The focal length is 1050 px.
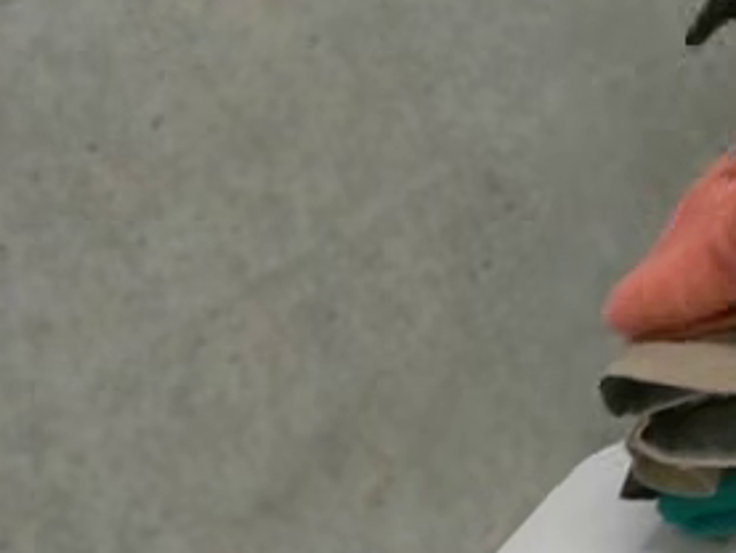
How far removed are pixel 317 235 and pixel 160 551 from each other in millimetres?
273

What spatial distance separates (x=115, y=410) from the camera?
0.748 metres

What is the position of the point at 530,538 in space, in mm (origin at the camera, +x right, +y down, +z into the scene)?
(138, 221, 895)

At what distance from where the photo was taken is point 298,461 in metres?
0.822

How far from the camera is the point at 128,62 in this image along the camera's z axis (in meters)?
0.817

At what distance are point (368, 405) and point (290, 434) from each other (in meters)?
0.077

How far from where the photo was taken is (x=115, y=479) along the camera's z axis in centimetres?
73.7

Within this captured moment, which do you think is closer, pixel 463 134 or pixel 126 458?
pixel 126 458

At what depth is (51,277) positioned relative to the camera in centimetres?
74.3

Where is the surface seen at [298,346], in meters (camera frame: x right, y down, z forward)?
(-0.051, 0.054, 0.847)

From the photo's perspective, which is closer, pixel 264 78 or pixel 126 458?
pixel 126 458

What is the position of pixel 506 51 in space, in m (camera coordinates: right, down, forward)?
(0.146, -0.239, 1.092)

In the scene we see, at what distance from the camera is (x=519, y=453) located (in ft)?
3.156

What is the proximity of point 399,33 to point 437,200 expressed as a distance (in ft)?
0.553

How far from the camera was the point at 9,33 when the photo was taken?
766mm

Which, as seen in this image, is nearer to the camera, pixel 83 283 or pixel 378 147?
pixel 83 283

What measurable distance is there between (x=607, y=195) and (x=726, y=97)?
1.128ft

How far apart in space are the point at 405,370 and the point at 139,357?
23.4 centimetres

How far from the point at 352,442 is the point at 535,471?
0.206m

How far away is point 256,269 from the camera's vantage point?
33.07 inches

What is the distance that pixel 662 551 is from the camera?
73.3cm
